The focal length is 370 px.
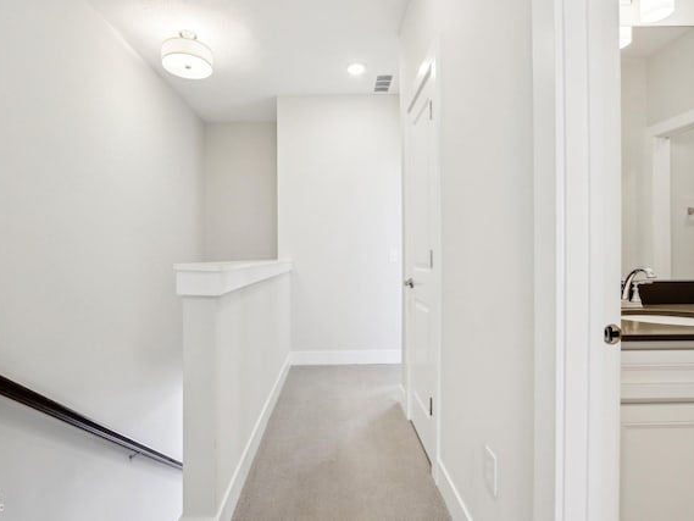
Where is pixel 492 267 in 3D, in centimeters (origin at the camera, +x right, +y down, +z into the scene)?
(44, 2, 115)

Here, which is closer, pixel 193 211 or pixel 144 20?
pixel 144 20

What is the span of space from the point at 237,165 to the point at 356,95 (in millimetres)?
1695

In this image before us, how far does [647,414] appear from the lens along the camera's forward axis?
0.94 m

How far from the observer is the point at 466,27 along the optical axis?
4.39ft

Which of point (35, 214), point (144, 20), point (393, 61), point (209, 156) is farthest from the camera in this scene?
point (209, 156)

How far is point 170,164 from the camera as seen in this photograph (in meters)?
3.54

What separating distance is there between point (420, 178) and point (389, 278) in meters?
1.77

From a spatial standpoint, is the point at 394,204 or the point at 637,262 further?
the point at 394,204

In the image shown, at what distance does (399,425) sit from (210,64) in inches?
111

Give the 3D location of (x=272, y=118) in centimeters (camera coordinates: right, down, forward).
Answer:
(-88, -167, 437)

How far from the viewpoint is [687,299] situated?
1.47 meters

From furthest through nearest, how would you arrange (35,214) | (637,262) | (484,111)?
(35,214) → (637,262) → (484,111)

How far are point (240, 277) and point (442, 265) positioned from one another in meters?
0.87

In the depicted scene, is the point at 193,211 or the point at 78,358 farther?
the point at 193,211

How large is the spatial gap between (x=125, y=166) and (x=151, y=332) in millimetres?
1394

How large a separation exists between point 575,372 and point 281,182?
10.8ft

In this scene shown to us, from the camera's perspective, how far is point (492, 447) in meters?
1.13

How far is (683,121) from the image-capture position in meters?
1.53

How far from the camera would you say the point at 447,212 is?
158 cm

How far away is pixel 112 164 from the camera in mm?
2611

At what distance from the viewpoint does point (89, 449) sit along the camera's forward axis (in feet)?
7.38

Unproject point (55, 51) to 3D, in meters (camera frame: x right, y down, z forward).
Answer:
(-1.65, -1.18, 2.07)
